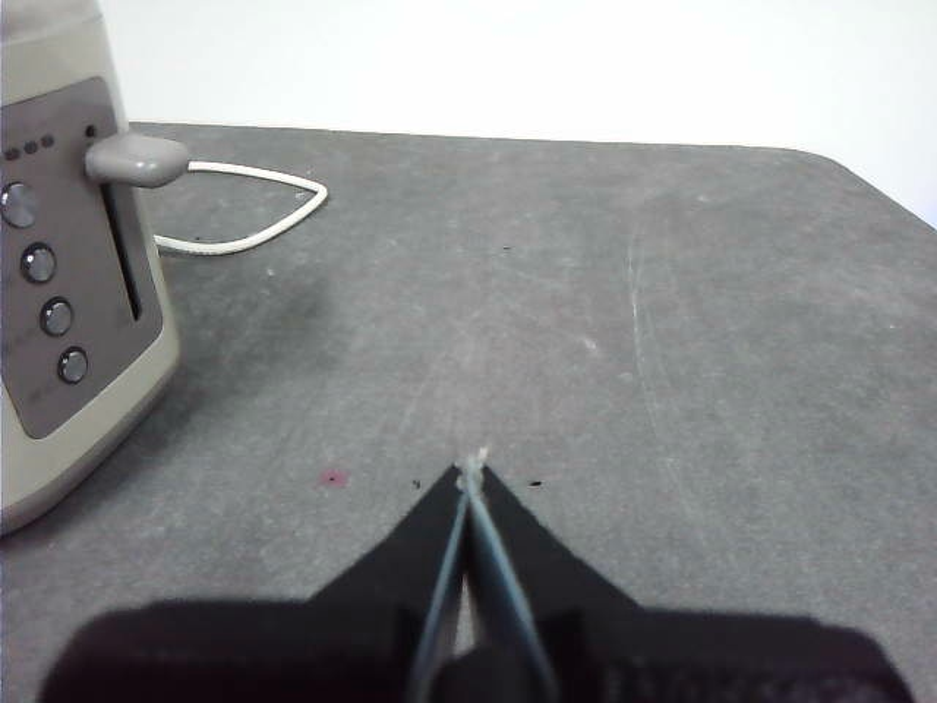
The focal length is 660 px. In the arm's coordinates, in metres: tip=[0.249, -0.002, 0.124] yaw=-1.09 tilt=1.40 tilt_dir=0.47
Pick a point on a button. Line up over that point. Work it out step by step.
Button: pixel (18, 198)
Spot straight below the gripper: below the picture
Offset right in the picture ≈ -0.147 m
Offset up in the picture ≈ 0.103 m
Picture right, in the arm's axes = (cos(yaw), sin(yaw)) = (cos(-1.09), sin(-1.09)) = (0.462, -0.887)
Picture up, in the arm's axes = (-sin(yaw), cos(yaw)) = (0.887, 0.462)
Move = offset right × picture right + offset up × picture up = -0.147 × (0.462, -0.887) + 0.103 × (0.887, 0.462) = (0.023, 0.178) m
New position = tip + move = (0.249, -0.002) + (0.023, 0.178) = (0.272, 0.176) m
Length of the move = √(0.023² + 0.178²) = 0.179 m
Lined up before the move (within 0.02 m)? 0.179 ≥ 0.02, so no
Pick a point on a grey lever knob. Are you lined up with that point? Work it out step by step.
Grey lever knob: pixel (132, 160)
Spot straight below the gripper: below the picture
Offset right in the picture ≈ -0.122 m
Offset up in the picture ≈ 0.131 m
Picture right, in the arm's axes = (cos(yaw), sin(yaw)) = (cos(-1.09), sin(-1.09)) = (0.462, -0.887)
Picture up, in the arm's axes = (-sin(yaw), cos(yaw)) = (0.887, 0.462)
Move = offset right × picture right + offset up × picture up = -0.122 × (0.462, -0.887) + 0.131 × (0.887, 0.462) = (0.060, 0.169) m
New position = tip + move = (0.249, -0.002) + (0.060, 0.169) = (0.309, 0.167) m
Length of the move = √(0.060² + 0.169²) = 0.179 m
Lined up (within 0.02 m)? 0.179 ≥ 0.02, so no
